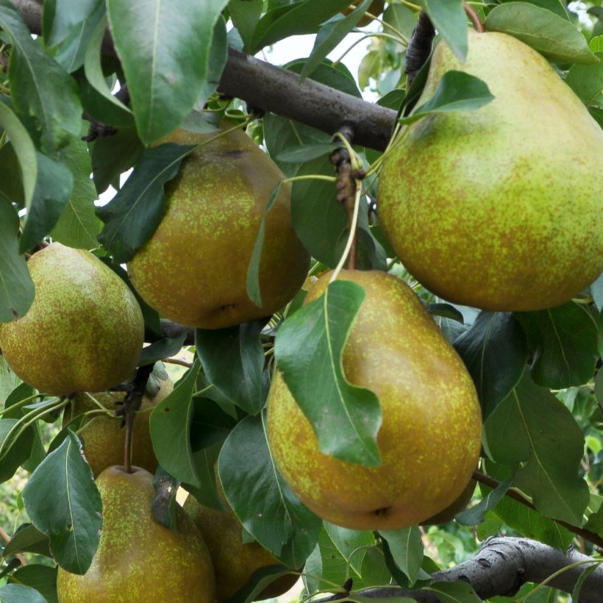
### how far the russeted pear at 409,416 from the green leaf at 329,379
about 3.6 cm

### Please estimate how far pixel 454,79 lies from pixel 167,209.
about 15.4 cm

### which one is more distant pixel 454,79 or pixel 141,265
pixel 141,265

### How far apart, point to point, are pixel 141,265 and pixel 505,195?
about 18.0 cm

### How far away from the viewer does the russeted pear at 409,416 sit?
about 50.3 cm

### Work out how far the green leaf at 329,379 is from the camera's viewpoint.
about 48.8 cm

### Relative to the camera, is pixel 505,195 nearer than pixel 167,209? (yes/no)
yes

